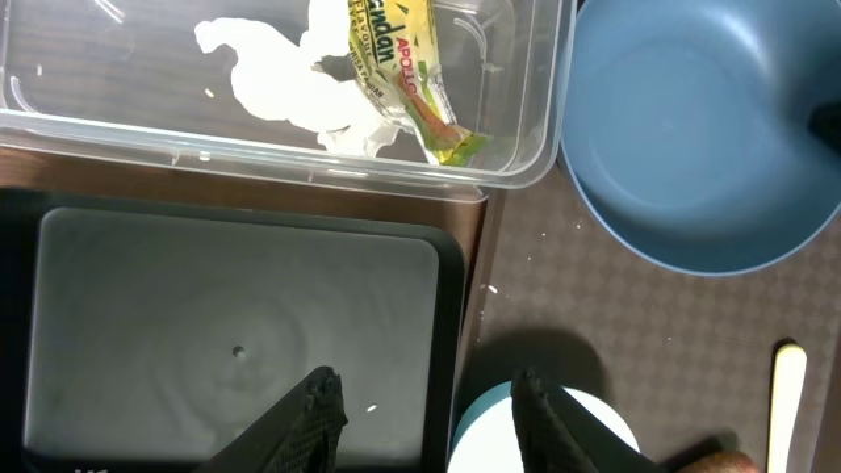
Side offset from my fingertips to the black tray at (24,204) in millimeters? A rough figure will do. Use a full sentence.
Seen from the wrist camera, the black tray at (24,204) is offset from the fingertips by 227 millimetres to the left.
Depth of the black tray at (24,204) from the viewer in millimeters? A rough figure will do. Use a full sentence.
The estimated depth of the black tray at (24,204) from the camera is 241 millimetres.
